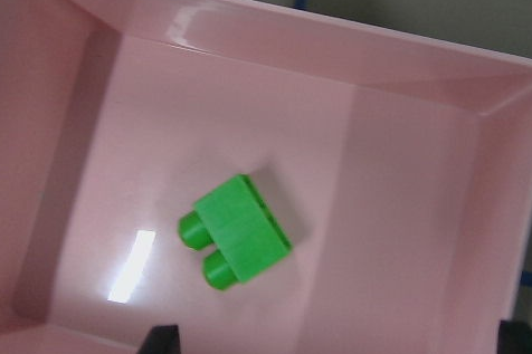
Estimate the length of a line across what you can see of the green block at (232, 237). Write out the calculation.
Actual span ~ 6.1 cm
Edge pixels: (206, 195), (256, 274)
Span in the image = sqrt((256 - 206)**2 + (274 - 195)**2) = 93 px
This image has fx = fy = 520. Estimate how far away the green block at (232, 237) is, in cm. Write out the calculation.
Distance = focal length * actual span / span in the image = 520 * 6.1 / 93 = 34.1 cm
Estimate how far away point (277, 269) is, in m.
0.372
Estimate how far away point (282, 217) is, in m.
0.375
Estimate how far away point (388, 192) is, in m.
0.373
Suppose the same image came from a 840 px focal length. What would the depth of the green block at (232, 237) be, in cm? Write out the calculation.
Distance = focal length * actual span / span in the image = 840 * 6.1 / 93 = 55.1 cm
